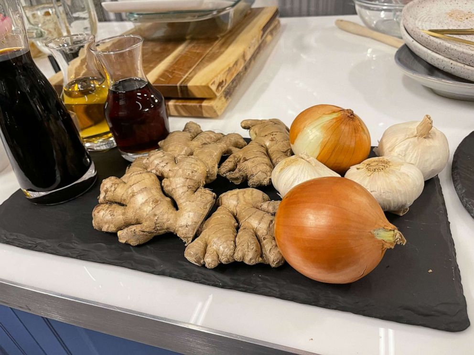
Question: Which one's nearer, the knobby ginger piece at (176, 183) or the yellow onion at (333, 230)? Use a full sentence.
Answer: Of the knobby ginger piece at (176, 183) and the yellow onion at (333, 230), the lower depth value goes to the yellow onion.

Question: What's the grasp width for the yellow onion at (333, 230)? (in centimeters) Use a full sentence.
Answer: The yellow onion at (333, 230) has a width of 7.5 centimeters.

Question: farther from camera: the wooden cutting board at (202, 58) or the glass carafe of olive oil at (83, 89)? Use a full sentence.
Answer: Comparing how far the wooden cutting board at (202, 58) and the glass carafe of olive oil at (83, 89) are from the camera, the farther is the wooden cutting board.

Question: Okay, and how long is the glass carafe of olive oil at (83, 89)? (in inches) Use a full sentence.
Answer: The physical length of the glass carafe of olive oil at (83, 89) comes to roughly 4.8 inches.

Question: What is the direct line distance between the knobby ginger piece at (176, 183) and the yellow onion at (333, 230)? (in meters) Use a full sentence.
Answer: From the knobby ginger piece at (176, 183) to the yellow onion at (333, 230) it is 0.153 meters.

